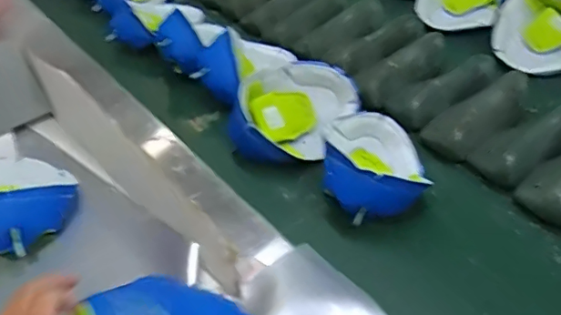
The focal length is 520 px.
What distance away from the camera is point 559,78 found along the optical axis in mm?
925

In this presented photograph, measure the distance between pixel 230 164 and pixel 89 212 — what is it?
0.223 meters

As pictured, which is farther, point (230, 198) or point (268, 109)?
point (268, 109)

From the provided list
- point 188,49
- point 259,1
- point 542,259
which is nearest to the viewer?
point 542,259

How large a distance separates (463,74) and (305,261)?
42.8 cm

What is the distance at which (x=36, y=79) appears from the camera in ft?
2.819

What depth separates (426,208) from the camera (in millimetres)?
710

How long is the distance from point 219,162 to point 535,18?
25.74 inches

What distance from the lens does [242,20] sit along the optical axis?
1.147m

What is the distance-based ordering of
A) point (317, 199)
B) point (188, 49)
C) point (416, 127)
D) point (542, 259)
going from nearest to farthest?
point (542, 259), point (317, 199), point (416, 127), point (188, 49)

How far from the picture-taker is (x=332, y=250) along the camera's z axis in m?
0.682

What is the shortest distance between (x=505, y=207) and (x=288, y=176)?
12.17 inches

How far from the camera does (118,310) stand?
49.9cm

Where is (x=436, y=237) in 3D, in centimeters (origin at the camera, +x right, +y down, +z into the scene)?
(20.3, 10.3, 67.9)

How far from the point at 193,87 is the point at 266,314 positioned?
19.44 inches

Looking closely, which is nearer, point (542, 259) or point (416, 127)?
point (542, 259)

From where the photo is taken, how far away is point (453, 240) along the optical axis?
67.5 cm

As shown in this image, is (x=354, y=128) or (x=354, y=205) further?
(x=354, y=128)

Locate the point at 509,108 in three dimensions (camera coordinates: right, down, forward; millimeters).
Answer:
(362, -77, 828)

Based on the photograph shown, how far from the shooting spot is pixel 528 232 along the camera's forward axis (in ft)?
2.270

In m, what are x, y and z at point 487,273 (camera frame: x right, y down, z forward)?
(0.253, 0.142, 0.640)

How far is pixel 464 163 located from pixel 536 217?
0.130 meters

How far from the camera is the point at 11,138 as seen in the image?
0.862 m
